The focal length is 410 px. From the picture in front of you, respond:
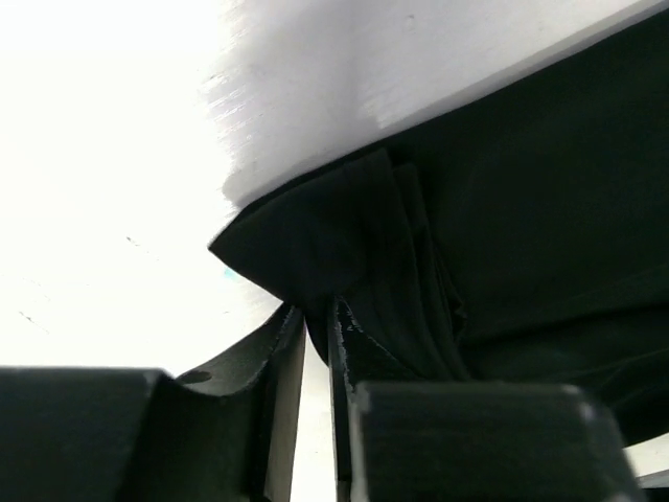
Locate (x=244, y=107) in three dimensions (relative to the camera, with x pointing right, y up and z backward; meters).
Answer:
(-0.026, 0.043, -0.120)

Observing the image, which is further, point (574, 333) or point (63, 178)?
point (574, 333)

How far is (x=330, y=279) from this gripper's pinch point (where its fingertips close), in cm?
1.3

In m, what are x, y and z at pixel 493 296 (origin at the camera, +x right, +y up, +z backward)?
(0.070, -0.019, -0.177)

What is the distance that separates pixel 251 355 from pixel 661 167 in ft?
0.506

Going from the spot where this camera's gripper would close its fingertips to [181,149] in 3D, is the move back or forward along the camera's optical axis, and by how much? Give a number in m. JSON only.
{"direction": "back", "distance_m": 0.023}

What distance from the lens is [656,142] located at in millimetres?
137

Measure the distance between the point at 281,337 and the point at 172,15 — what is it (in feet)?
0.283

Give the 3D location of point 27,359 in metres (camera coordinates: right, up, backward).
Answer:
(-0.139, -0.048, -0.184)

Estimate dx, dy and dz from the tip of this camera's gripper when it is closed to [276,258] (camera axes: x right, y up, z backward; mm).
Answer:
(-15, 16, -1)

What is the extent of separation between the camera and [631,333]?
0.193 m

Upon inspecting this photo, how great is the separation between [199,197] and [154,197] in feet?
0.048

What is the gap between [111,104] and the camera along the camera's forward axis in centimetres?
11.6

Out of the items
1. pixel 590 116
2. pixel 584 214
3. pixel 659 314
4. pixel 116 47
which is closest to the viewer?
pixel 116 47

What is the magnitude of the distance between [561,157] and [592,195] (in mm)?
24

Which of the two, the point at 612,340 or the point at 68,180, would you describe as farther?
the point at 612,340

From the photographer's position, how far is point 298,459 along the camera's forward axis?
10.62 inches

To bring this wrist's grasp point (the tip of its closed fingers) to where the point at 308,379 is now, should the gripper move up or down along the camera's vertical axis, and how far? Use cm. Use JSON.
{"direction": "down", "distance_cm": 4.8}

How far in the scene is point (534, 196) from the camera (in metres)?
0.148

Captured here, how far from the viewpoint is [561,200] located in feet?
0.492

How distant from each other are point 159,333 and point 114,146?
8.8 cm

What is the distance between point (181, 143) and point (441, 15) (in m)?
0.083

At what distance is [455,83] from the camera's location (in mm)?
121

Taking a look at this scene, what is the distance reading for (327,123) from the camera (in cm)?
12.5

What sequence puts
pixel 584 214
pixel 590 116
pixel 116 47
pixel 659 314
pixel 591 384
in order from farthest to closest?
pixel 591 384 → pixel 659 314 → pixel 584 214 → pixel 590 116 → pixel 116 47

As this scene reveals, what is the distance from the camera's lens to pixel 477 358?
19.9 centimetres

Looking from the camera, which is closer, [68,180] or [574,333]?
[68,180]
